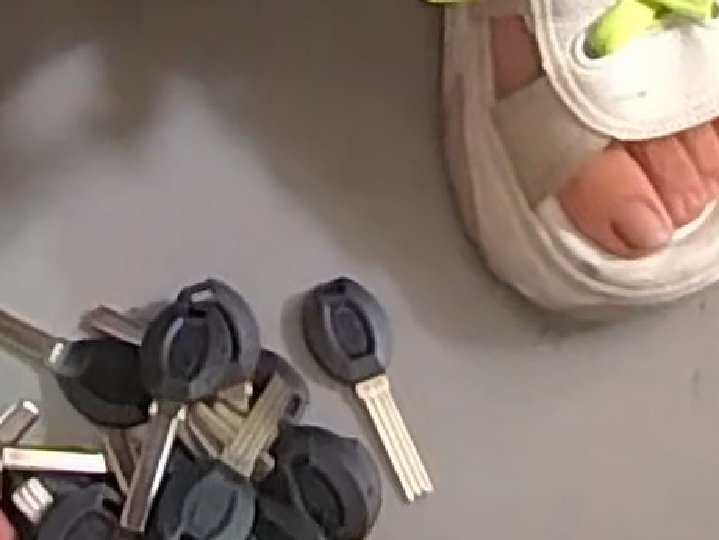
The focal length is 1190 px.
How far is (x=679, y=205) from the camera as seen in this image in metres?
0.365

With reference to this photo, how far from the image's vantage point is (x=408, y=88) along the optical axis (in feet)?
1.407

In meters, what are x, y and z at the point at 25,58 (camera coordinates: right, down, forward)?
(-0.115, -0.073, 0.409)

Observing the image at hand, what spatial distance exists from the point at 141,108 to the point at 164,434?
123 millimetres

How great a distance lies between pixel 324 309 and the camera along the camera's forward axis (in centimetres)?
38.4

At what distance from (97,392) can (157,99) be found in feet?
0.344

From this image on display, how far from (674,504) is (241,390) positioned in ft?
0.471

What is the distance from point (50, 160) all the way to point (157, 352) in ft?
0.285

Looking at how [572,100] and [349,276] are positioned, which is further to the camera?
[349,276]

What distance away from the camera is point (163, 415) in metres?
0.344

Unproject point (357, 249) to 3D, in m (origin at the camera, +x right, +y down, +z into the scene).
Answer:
(-0.001, -0.007, 0.395)

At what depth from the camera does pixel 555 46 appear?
0.353 metres

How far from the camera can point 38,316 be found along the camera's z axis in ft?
1.252

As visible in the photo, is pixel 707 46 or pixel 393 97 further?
pixel 393 97

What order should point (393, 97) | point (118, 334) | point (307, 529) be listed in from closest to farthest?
point (307, 529) < point (118, 334) < point (393, 97)

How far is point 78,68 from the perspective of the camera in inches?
16.13

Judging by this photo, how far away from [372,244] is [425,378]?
1.87 inches

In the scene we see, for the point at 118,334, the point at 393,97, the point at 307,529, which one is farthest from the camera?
the point at 393,97

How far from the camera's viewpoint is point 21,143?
39.9 centimetres

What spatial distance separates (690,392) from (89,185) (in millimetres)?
209

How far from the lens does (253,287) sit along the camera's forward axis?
0.390 m

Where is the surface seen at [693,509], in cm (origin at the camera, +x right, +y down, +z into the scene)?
(10.6, 7.7, 38.8)
